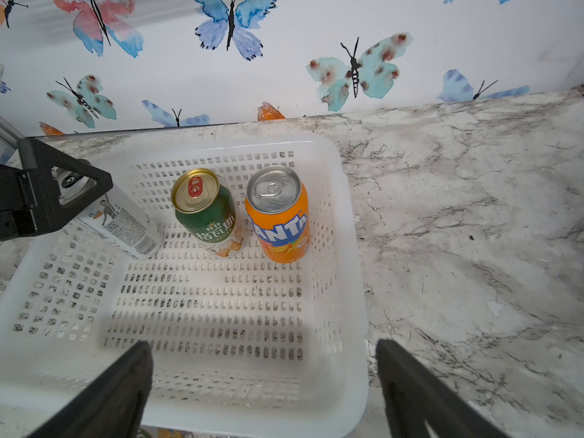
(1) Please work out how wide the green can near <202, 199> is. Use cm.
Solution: about 5.6 centimetres
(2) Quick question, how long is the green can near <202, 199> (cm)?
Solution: about 11.0 centimetres
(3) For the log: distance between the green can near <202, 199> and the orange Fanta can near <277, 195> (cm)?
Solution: about 7.6 centimetres
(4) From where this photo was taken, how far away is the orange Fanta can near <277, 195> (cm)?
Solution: about 23.1 centimetres
